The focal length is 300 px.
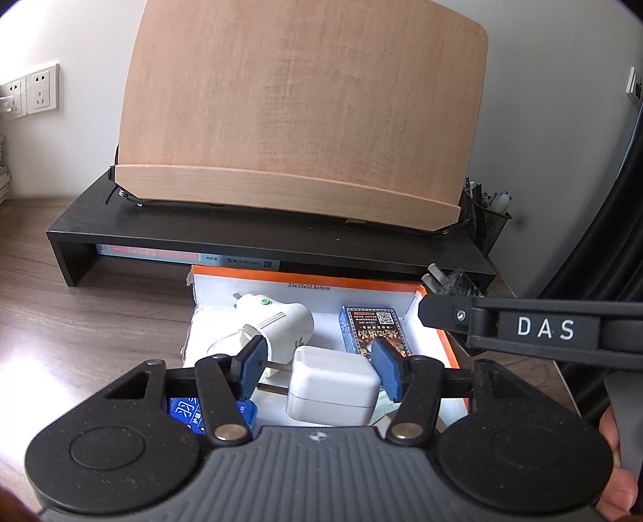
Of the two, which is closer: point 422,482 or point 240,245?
point 422,482

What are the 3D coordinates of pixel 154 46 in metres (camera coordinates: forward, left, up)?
(0.202, 0.167, 0.231)

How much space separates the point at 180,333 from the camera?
0.252 m

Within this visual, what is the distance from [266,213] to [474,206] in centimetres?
31.9

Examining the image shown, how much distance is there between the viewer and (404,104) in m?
0.265

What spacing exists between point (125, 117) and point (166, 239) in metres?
0.149

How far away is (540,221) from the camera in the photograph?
519 mm

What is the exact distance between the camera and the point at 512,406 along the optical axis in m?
0.061

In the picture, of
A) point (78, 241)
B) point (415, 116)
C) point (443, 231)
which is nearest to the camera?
point (78, 241)

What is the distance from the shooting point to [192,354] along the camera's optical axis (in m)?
0.238

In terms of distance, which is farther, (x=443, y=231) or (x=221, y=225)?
(x=443, y=231)

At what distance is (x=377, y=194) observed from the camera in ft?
0.955

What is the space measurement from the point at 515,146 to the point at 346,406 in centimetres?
52.7

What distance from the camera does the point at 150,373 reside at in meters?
0.082

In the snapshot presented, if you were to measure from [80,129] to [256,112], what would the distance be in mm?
339

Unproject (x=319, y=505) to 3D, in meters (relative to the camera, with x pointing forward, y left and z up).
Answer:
(0.040, 0.000, -0.039)

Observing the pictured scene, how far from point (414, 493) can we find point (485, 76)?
0.511 m

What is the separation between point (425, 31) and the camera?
0.743 ft

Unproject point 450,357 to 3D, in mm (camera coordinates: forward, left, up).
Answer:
(232, -112, -71)

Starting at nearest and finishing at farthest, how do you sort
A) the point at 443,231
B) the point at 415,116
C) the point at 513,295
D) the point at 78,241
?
1. the point at 78,241
2. the point at 415,116
3. the point at 443,231
4. the point at 513,295

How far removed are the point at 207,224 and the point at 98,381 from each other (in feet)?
0.579

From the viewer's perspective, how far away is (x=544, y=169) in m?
0.438

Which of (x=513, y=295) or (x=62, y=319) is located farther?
(x=513, y=295)
